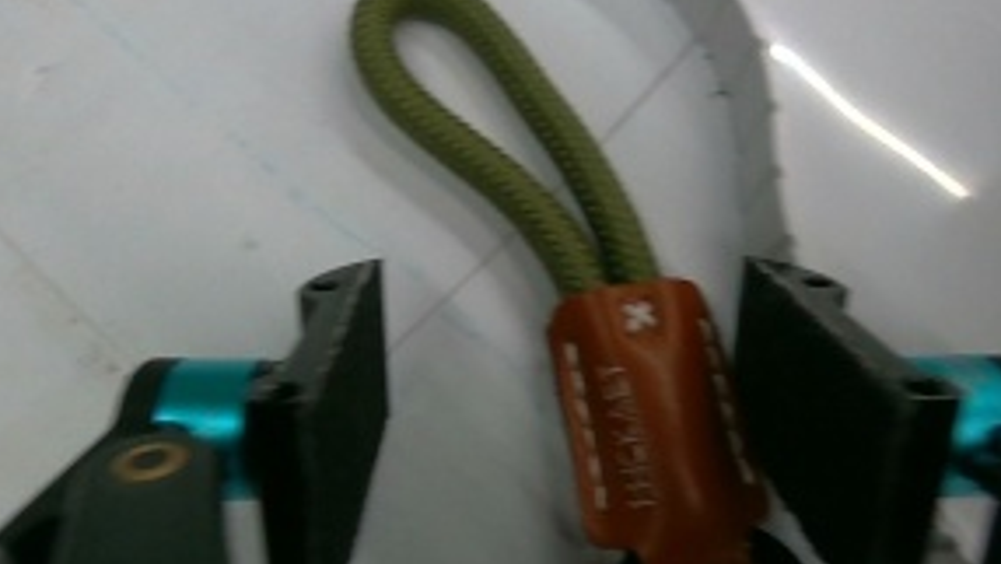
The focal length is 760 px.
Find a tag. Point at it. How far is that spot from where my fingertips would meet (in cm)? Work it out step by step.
Where the fingertips would meet: pixel (542, 334), depth ≈ 11.2 cm
Tag: pixel (670, 488), depth ≈ 9.2 cm
Forward = object depth - fingertip depth = 9.2 - 11.2 = -2.0 cm
Right of the fingertips ≈ 1.4 cm
Down from the fingertips ≈ 1.8 cm
Distance = √(forward² + right² + down²) = √((-2.0)² + 1.4² + 1.8²) = 3.0 cm
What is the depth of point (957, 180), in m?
0.10
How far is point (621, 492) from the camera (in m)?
0.09
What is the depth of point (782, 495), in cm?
8.6
